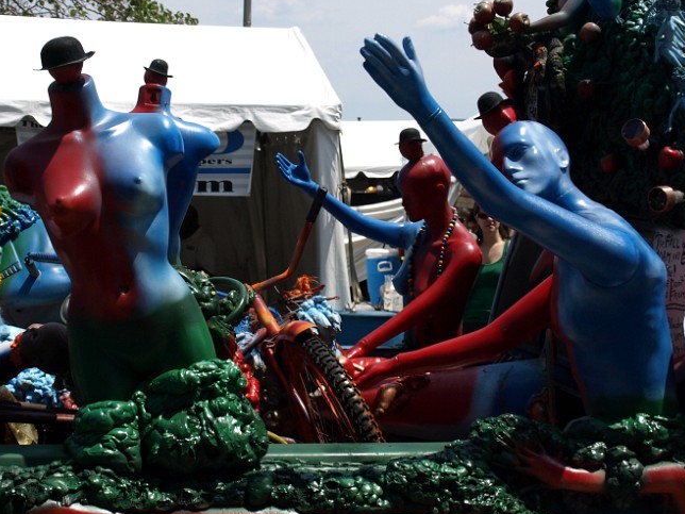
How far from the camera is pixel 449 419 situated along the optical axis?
3.76 meters

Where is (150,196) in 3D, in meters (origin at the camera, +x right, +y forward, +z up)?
(-0.50, 2.78, 0.16)

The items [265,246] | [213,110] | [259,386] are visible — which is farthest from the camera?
[265,246]

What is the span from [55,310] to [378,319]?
5.30ft

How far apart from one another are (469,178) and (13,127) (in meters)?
7.58

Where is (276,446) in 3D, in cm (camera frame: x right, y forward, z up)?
(-18, 289, -51)

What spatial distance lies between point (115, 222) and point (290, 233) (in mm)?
8819

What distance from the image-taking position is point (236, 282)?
12.8 ft

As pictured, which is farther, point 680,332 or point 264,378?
point 264,378

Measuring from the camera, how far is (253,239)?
38.4 ft

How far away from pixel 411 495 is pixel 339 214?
306 cm

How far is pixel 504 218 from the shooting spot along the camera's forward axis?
2726mm

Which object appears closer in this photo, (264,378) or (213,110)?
(264,378)

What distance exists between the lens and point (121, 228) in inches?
109

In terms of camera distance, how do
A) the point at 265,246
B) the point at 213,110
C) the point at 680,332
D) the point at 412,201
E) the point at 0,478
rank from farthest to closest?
the point at 265,246 > the point at 213,110 > the point at 412,201 > the point at 680,332 > the point at 0,478

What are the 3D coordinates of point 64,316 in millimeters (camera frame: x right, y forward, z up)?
(-909, 3493, -194)

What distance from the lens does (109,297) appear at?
9.16 ft

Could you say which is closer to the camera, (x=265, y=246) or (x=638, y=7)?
(x=638, y=7)

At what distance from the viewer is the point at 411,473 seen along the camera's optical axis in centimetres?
267

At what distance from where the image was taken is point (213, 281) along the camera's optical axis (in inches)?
155

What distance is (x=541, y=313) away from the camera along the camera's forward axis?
11.7ft

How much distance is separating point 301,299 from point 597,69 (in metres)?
1.66

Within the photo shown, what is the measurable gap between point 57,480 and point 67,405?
123cm
